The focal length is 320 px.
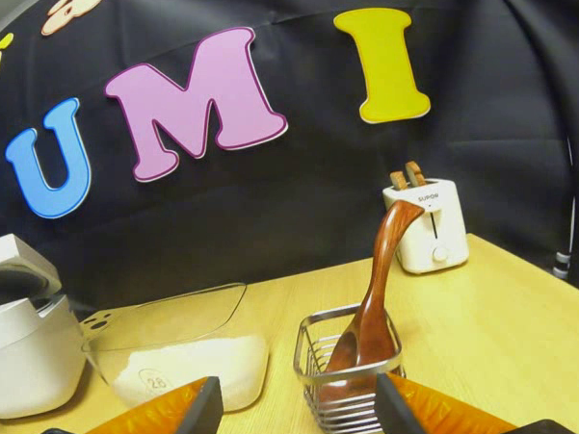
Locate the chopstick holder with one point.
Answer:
(348,375)

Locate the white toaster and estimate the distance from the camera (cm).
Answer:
[431, 224], 48.7 cm

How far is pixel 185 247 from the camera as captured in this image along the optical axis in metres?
0.717

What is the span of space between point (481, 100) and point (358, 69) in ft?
0.888

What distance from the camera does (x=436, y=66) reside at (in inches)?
20.98

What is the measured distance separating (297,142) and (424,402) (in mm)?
587

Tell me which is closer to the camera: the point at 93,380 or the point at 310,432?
the point at 310,432

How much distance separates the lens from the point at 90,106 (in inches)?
23.10

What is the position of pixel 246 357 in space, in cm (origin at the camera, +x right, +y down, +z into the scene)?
(-4.3, 15.5, 27.2)

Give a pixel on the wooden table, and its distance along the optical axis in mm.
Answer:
(535,356), 201 mm

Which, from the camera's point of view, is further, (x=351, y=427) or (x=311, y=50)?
(x=311, y=50)

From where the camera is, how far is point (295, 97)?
586 millimetres

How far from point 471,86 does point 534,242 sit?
1.398ft

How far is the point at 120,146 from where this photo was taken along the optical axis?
0.622 meters

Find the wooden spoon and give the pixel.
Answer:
(379, 298)

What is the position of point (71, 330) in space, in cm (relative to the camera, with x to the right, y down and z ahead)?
(-38.0, 21.1, 40.4)

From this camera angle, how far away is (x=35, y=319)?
295mm

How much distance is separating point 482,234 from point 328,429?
633 mm

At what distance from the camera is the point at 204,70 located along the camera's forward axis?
1.851 feet

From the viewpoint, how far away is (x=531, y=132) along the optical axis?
491mm

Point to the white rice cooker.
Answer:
(7, 346)
